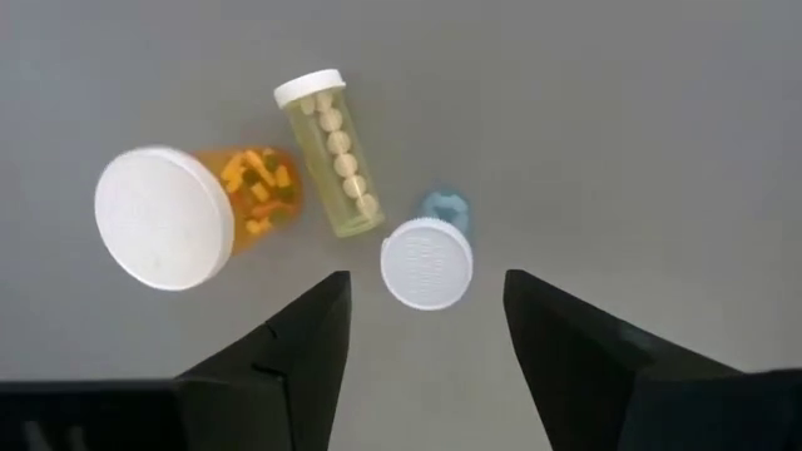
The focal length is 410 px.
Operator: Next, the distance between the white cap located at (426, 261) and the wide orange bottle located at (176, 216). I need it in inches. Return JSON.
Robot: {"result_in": 3.0}
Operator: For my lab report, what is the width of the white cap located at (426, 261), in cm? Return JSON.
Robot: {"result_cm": 2.6}
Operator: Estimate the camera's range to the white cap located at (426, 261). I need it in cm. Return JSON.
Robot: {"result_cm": 11.4}
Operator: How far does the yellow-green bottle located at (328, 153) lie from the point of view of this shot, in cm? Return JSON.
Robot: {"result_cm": 16.2}
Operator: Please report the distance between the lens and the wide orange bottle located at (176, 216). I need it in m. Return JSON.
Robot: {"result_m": 0.120}
